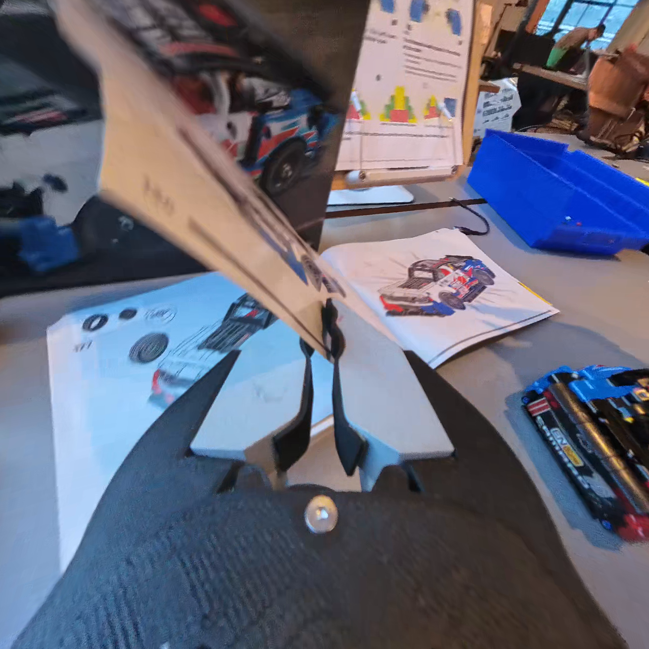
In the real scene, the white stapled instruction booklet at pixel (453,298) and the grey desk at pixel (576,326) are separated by 174 mm, point to point.
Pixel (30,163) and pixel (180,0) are 141 mm apart.
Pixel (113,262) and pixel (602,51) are 3796 mm apart.
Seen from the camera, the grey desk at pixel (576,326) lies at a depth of 353 mm.
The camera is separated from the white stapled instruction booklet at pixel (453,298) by 334 mm.
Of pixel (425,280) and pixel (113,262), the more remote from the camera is pixel (425,280).
